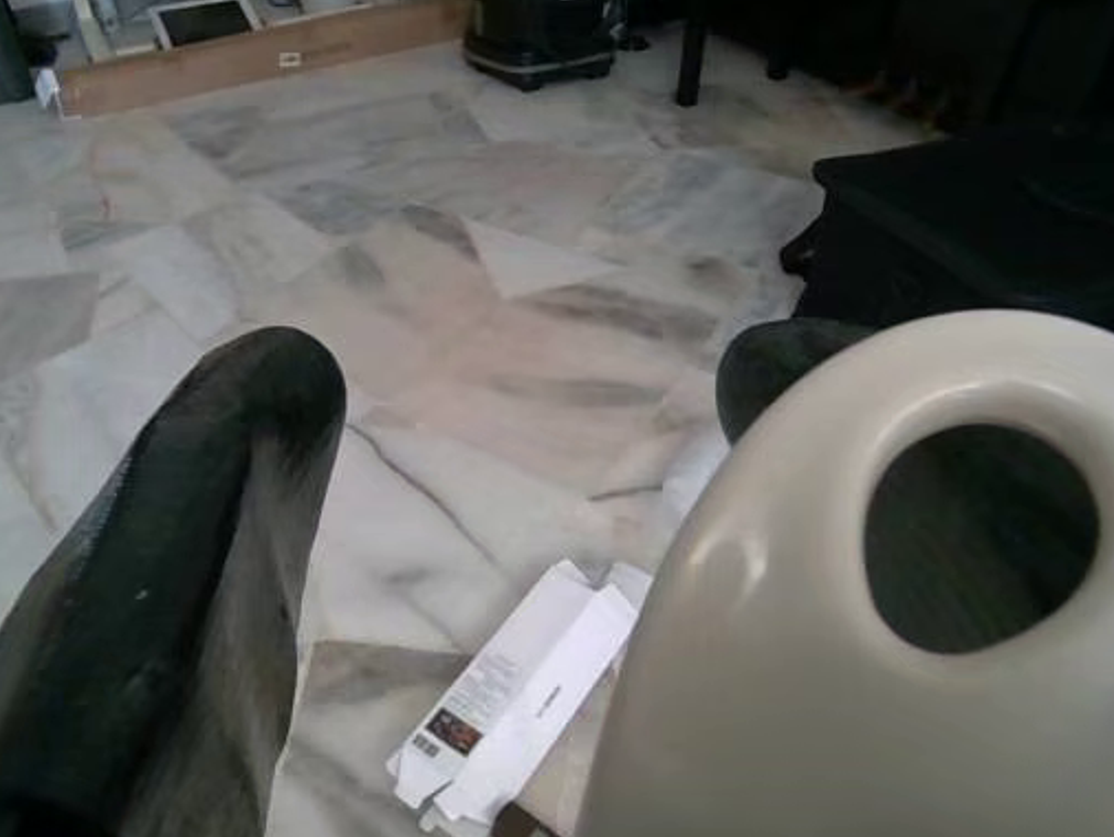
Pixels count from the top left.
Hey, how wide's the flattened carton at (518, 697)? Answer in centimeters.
10.4

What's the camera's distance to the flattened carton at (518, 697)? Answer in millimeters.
837

